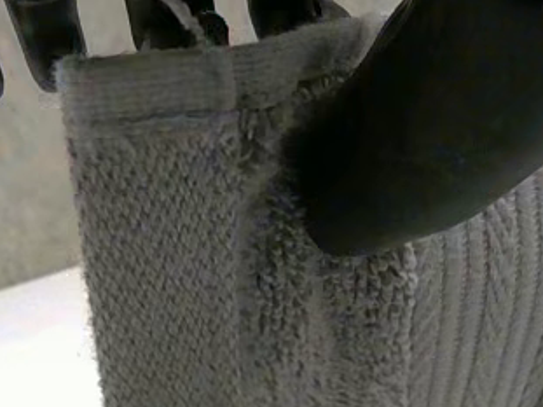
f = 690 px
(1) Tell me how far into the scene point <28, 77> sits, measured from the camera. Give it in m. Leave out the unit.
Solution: 0.684
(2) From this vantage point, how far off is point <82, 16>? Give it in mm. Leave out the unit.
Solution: 696
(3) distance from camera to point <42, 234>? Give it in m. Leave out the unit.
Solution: 0.721
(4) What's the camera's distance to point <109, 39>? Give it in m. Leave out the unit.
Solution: 0.710
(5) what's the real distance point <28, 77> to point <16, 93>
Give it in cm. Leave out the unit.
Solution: 2.0
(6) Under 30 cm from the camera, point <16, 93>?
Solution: no
